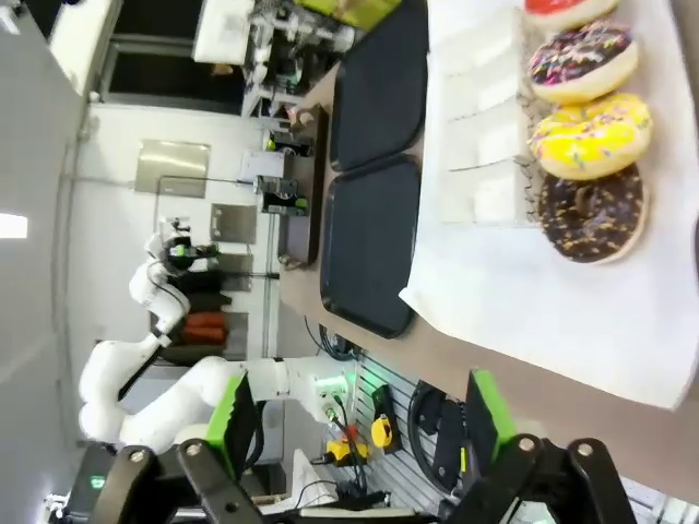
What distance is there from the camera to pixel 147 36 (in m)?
3.68

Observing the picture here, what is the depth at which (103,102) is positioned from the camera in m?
3.55

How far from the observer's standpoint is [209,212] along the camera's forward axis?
4.09 metres

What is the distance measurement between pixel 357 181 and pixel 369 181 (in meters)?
0.05

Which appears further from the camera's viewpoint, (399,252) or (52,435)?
(52,435)

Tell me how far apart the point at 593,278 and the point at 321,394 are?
845 millimetres

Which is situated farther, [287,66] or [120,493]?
[287,66]

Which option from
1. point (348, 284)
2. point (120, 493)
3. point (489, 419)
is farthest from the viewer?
point (348, 284)

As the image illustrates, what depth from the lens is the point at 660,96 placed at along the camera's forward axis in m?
0.20

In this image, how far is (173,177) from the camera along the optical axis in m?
3.92

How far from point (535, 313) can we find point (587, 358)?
0.213ft

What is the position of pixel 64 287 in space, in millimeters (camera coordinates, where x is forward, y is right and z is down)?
(3376, -2976, 185)

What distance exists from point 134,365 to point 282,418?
3444 millimetres

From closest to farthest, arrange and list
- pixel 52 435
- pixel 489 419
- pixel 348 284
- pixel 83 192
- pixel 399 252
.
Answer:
pixel 489 419 → pixel 399 252 → pixel 348 284 → pixel 52 435 → pixel 83 192

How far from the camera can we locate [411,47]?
0.54 metres

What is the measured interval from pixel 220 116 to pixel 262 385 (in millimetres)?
3963

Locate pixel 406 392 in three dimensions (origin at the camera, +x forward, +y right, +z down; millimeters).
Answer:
(794, 118, 256)

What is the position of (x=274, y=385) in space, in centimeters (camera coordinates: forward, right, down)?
(97.7, -19.5, 29.9)

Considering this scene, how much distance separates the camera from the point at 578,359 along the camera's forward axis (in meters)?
0.26

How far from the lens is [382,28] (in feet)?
2.03

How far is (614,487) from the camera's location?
0.07 meters

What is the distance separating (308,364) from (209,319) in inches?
120.64

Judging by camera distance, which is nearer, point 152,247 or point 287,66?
point 152,247
